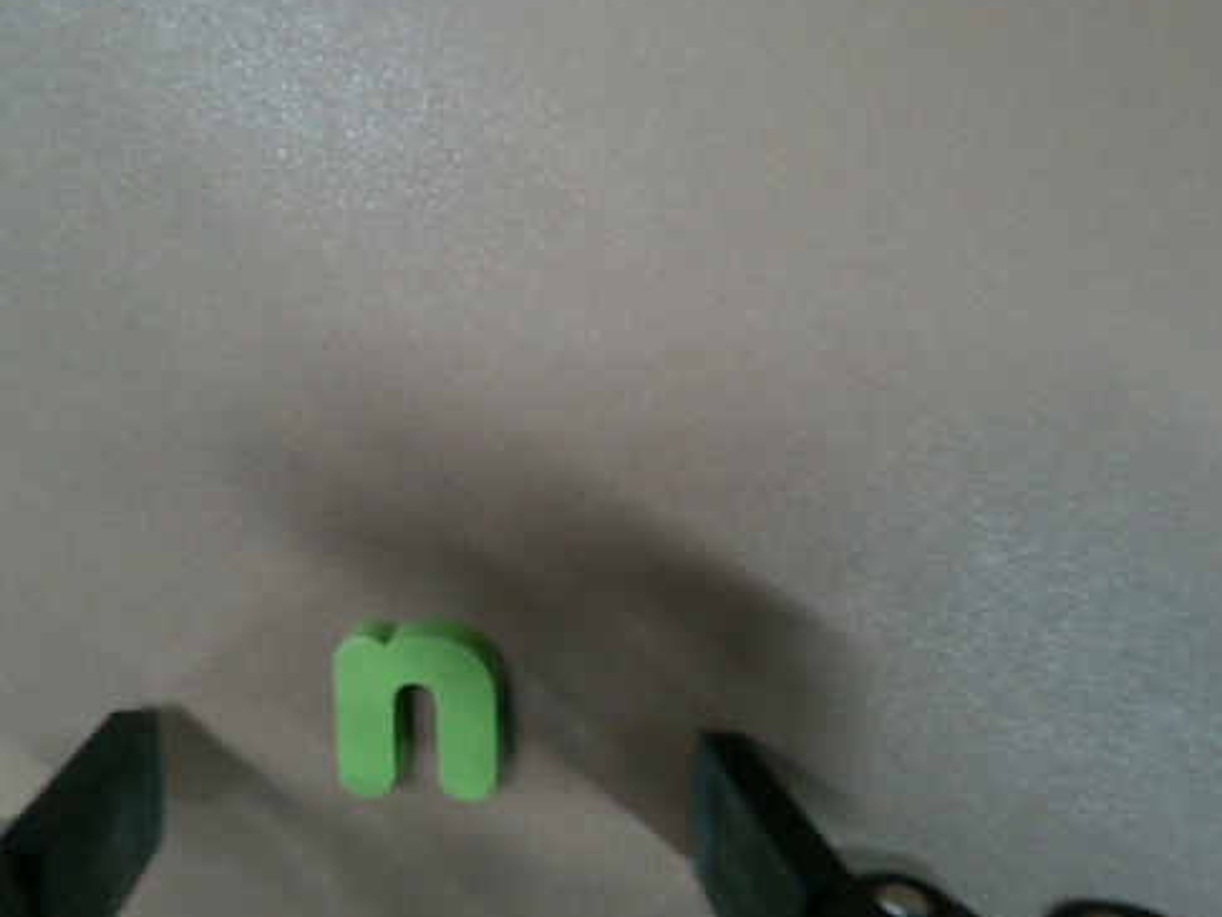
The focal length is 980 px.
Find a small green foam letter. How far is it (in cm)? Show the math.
Pixel: (442, 656)
Edge pixels: (336, 711), (505, 711)
Size in pixels = 505 − 336 = 169 px
Physical size ≈ 2.4 cm
Distance = focal length × physical size ÷ size in pixels = 980 × 2.4 ÷ 169 = 13.9 cm
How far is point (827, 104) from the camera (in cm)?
13.0
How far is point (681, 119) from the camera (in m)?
0.132
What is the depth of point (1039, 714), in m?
0.135
